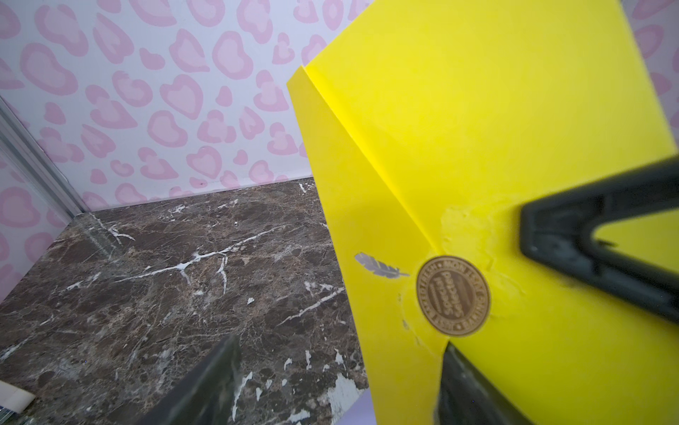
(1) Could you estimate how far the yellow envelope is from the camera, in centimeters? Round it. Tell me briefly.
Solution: That's 7 centimetres.
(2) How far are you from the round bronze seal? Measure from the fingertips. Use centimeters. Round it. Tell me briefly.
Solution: My estimate: 5 centimetres.
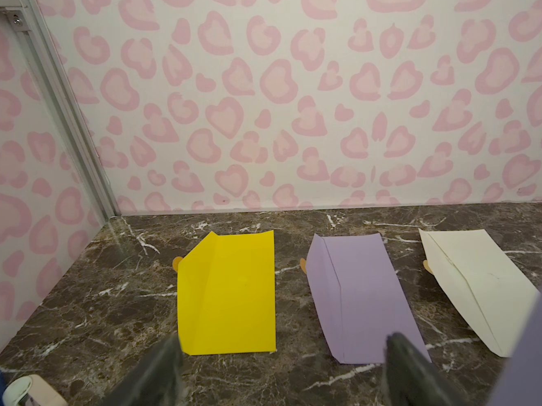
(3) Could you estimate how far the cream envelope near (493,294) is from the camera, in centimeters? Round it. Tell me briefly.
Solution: That's 40 centimetres.
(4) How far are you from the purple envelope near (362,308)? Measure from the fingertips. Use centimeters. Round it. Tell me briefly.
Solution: My estimate: 34 centimetres.
